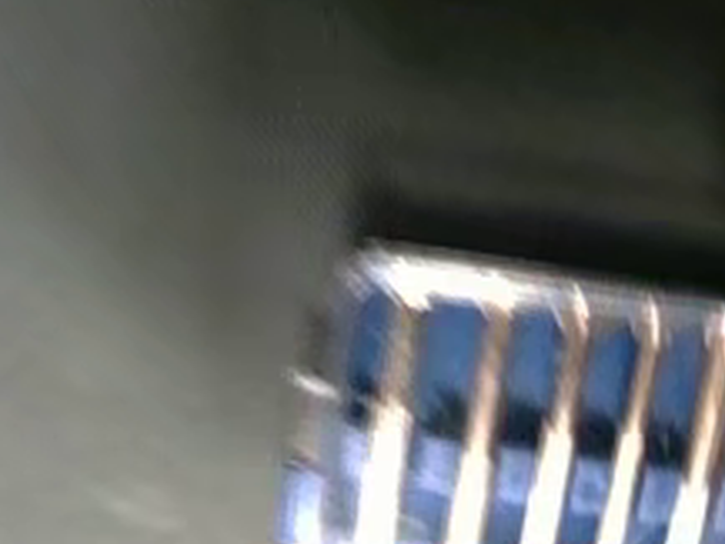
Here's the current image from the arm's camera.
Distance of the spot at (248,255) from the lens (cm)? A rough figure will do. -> 15
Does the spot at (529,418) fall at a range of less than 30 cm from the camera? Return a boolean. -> true
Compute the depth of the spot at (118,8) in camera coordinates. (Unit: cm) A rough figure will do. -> 14
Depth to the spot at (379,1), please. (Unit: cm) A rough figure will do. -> 14
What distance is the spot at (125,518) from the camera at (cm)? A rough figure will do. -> 15
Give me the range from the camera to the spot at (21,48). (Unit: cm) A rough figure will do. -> 14
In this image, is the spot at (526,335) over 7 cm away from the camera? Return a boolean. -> true
